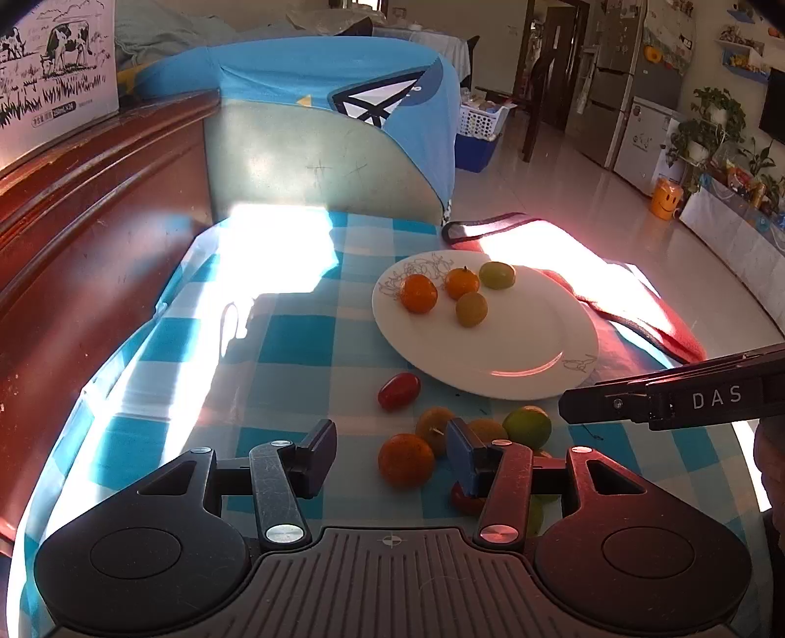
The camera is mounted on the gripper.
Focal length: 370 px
Prompt: The length of the red cherry tomato at <399, 390> is what in meters?
Response: 0.032m

Prompt: Which one is deeper in the image, the checked desk at <295, 344> or the orange fruit at <406, 460>?
Response: the checked desk

Prompt: The red cherry tomato at <399, 390> or the red towel at <638, 314>: which one is nearer the camera?
Response: the red cherry tomato

Prompt: Let's figure out how wide the red cherry tomato at <399, 390> is. Use meters.
Response: 0.021m

Prompt: What distance is the white plate at <515, 344> from the camera at in meters?
Response: 0.292m

